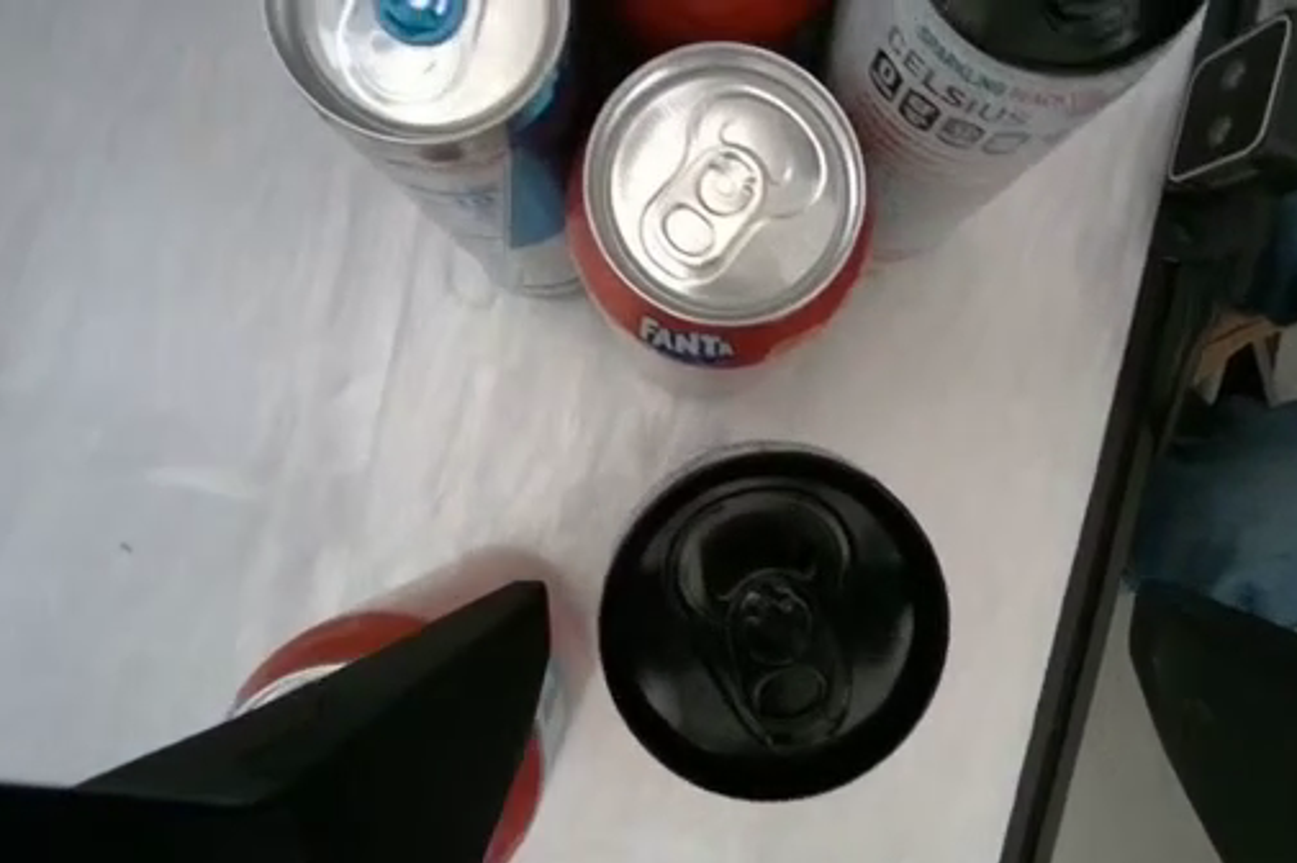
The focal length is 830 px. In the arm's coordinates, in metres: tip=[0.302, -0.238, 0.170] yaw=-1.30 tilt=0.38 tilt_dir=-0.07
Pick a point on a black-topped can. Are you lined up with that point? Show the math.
Black-topped can: at (776, 612)
Spot straight below the gripper: (815, 601)
Gap right in the image ~ -0.006 m
Gap up in the image ~ -0.002 m
Image right, in the arm's axes = (cos(yaw), sin(yaw)) = (cos(-1.30), sin(-1.30)) = (0.267, -0.964)
Image up, in the arm's axes = (-sin(yaw), cos(yaw)) = (0.964, 0.267)
Move = gap right * image right + gap up * image up = -0.006 * (0.267, -0.964) + (-0.002) * (0.964, 0.267) = (-0.004, 0.005) m
Target = tip + move = (0.302, -0.238) + (-0.004, 0.005) = (0.298, -0.233) m
Distance to move = sqrt((-0.004)**2 + 0.005**2) = 0.006 m
Lined up (within 0.02 m)? 0.006 < 0.02, so yes
